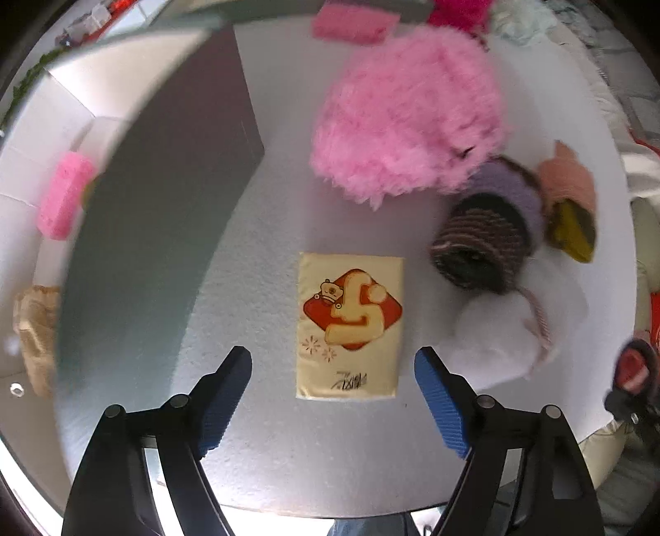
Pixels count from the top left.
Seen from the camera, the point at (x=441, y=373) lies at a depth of 3.5 inches.
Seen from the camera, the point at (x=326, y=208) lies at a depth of 7.1 inches.
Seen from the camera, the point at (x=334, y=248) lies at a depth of 7.1 inches.
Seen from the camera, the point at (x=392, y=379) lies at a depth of 5.6 inches.
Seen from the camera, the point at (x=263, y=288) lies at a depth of 7.1 inches.
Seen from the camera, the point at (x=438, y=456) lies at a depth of 7.4 inches.
